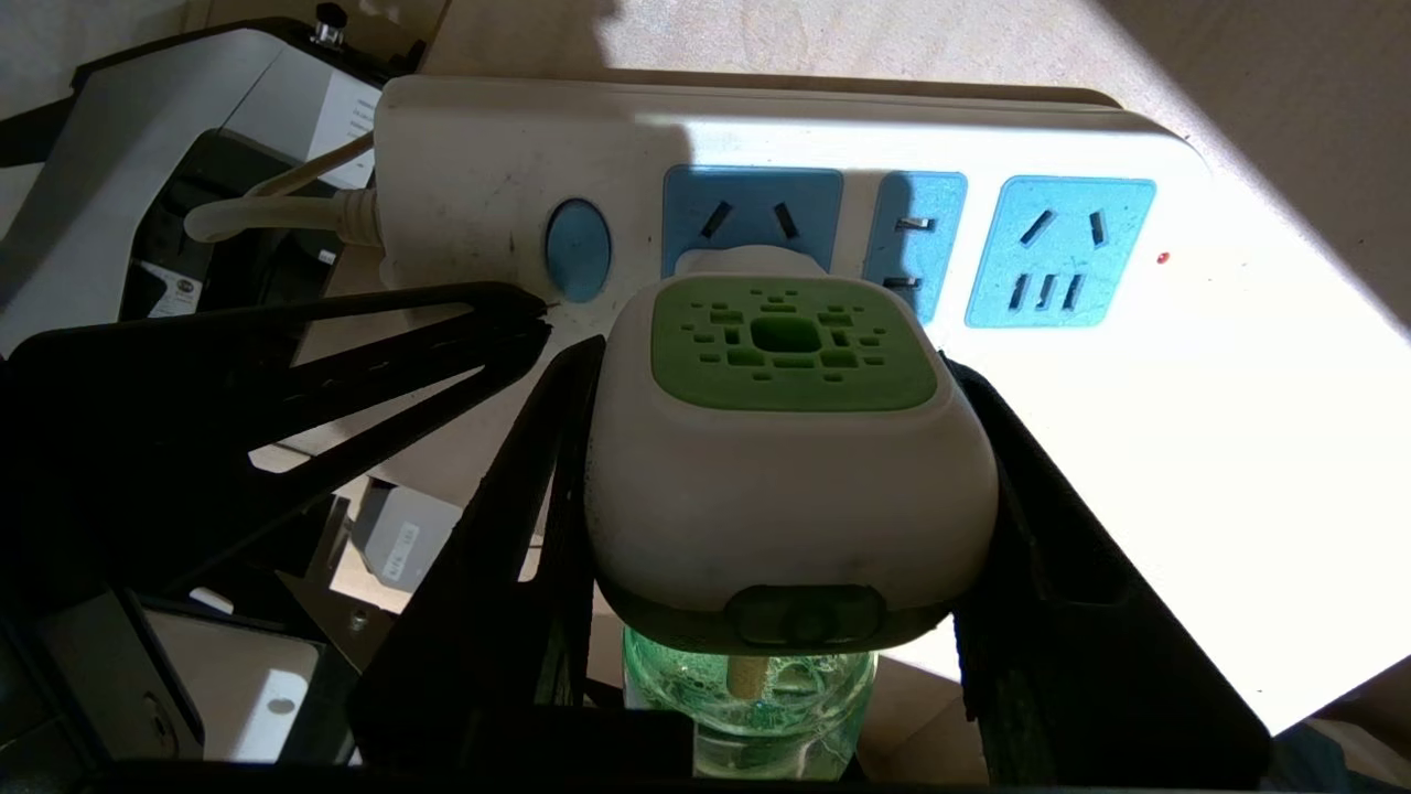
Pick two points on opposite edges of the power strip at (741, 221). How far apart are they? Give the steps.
Physical size ~ 16.6 cm
Endpoints: (380, 206), (1179, 240)
Size in the image = sqrt((1179 - 380)**2 + (240 - 206)**2) = 800 px
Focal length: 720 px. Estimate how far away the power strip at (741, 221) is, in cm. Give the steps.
Depth = focal length * physical size / size in the image = 720 * 16.6 / 800 = 14.9 cm
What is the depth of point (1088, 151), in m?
0.144
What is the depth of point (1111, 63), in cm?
16.6
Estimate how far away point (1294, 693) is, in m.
0.337
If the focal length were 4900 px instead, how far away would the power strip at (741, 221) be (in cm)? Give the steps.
Depth = focal length * physical size / size in the image = 4900 * 16.6 / 800 = 101.7 cm
